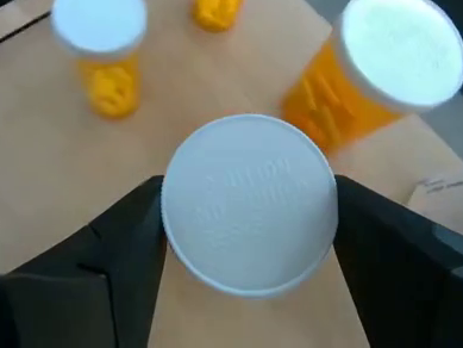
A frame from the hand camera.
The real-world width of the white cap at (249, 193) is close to 0.042 metres.
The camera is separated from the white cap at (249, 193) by 0.093 metres.
